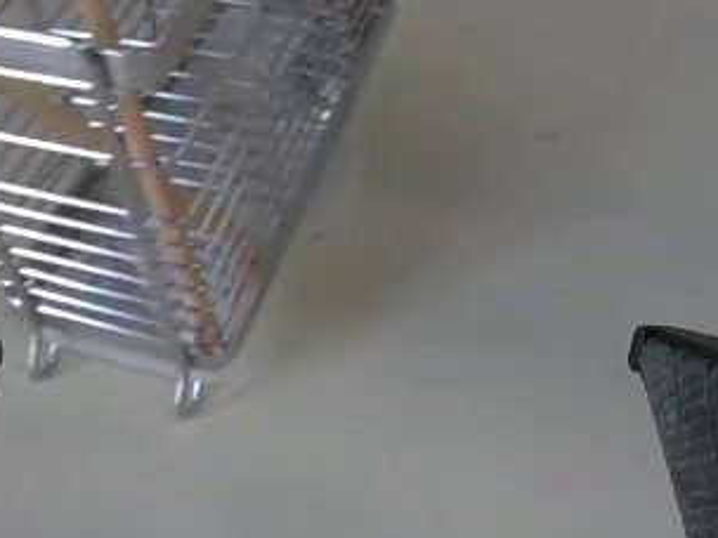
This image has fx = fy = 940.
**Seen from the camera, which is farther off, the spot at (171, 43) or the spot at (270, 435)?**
The spot at (270, 435) is farther.

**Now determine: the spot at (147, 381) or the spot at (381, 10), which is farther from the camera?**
My answer is the spot at (381, 10).

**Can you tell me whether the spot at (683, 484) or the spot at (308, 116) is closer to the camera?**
The nearer one is the spot at (683, 484).

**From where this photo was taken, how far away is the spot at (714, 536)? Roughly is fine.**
I'd say 92mm.

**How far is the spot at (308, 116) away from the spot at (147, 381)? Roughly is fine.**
About 116mm.

